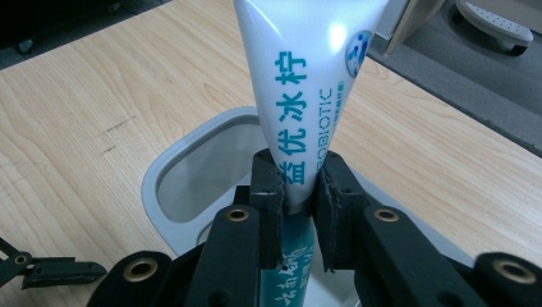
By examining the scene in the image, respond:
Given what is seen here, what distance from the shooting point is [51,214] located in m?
0.218

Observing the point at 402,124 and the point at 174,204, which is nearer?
the point at 174,204

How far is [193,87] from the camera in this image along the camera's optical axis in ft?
0.995

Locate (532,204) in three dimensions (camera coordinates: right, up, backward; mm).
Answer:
(242, -47, -255)

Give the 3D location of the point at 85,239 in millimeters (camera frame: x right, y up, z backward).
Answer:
(-141, -66, -210)

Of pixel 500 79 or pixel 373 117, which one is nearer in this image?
pixel 373 117

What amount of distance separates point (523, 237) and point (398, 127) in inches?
5.54

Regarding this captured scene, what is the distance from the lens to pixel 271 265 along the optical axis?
0.080 metres

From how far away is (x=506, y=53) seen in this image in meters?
1.400

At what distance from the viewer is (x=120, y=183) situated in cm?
23.6

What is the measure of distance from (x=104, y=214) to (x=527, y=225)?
1.180ft

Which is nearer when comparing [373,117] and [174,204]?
[174,204]

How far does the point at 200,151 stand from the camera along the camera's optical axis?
14.1cm

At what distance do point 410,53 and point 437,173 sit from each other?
4.275ft

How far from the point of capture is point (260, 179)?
0.084m

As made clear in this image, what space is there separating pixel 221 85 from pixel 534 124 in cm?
141.8

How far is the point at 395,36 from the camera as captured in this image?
1263 millimetres

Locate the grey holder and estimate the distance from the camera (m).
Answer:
(168,169), 0.127 m

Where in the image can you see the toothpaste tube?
(304, 82)
